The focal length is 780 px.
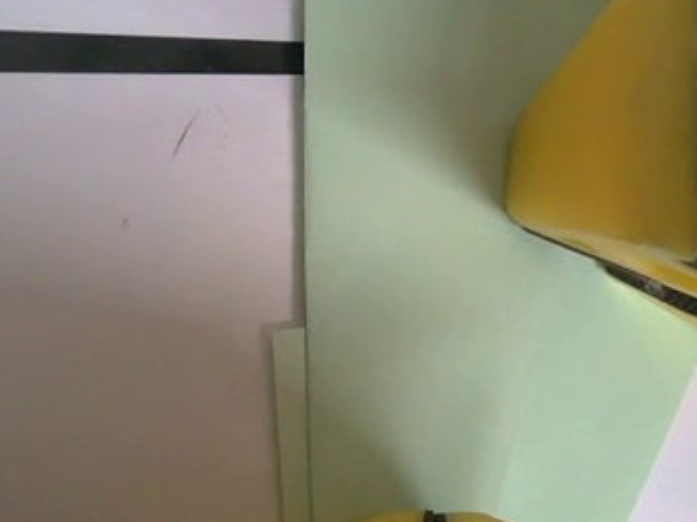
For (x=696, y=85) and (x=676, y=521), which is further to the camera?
(x=676, y=521)

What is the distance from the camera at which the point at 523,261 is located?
115 millimetres

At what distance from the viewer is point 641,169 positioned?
0.08 metres

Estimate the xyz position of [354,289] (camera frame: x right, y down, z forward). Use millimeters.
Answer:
(1, 4, 97)

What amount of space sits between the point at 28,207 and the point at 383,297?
1.69 inches

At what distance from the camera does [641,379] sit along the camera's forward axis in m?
0.13

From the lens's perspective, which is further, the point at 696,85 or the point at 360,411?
the point at 360,411

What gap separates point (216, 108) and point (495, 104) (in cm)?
4.5

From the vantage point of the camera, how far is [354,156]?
3.88 inches

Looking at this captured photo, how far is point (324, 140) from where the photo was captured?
0.10m

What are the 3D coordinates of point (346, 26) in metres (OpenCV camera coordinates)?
(0.000, -0.030, 0.099)

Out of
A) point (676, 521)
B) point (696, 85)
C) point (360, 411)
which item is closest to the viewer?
point (696, 85)

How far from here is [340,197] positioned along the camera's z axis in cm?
9.7

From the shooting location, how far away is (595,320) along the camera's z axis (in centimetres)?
12.4

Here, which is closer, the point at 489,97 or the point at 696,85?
the point at 696,85

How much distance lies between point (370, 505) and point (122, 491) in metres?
0.03

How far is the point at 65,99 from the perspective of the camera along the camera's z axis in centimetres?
7.9

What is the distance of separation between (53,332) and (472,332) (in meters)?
0.06

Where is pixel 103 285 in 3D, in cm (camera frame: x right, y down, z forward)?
(-2.4, 0.2, 8.0)

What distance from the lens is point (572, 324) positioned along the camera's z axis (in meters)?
0.12

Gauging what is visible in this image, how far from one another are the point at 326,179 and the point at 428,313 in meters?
0.02

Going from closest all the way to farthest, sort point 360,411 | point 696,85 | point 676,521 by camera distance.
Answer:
point 696,85
point 360,411
point 676,521
